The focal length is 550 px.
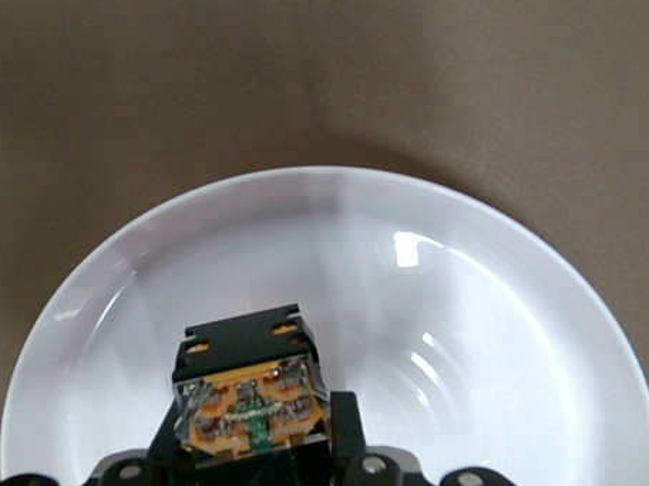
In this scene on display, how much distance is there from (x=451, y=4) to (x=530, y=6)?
0.021 m

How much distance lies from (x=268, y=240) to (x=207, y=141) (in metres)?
0.033

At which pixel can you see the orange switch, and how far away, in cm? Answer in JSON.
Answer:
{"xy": [248, 397], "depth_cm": 12.8}

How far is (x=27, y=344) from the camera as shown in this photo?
150mm

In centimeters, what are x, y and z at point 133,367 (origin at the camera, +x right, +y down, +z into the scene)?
(-5.8, 3.8, 16.5)

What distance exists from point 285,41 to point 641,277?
122mm

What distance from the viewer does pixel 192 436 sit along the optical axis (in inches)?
5.02

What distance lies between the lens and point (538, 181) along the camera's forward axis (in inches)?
6.16

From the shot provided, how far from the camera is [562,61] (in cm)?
15.0

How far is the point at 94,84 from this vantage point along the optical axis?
15.1 centimetres

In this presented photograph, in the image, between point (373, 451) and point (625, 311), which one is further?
point (625, 311)

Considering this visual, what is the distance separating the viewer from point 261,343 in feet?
0.441

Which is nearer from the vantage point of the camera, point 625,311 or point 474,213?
point 474,213

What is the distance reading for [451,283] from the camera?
15.8 cm

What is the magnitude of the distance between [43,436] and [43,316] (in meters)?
0.042

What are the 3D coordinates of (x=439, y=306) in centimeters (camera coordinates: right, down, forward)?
(3.3, 1.8, 16.0)

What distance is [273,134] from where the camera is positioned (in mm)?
154
